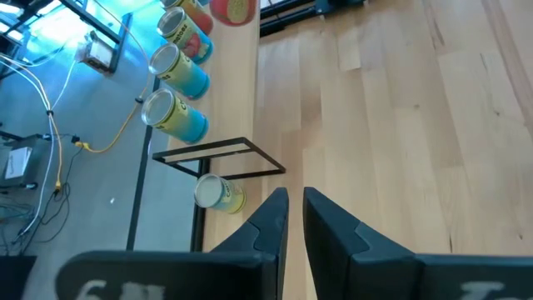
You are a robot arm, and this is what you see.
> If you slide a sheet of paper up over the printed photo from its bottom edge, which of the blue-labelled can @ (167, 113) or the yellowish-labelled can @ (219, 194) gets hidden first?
The yellowish-labelled can
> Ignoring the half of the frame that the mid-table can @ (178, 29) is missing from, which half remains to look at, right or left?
Left
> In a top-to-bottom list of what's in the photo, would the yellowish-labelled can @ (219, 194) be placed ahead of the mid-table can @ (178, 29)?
No
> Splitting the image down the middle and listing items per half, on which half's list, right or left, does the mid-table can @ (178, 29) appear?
Left
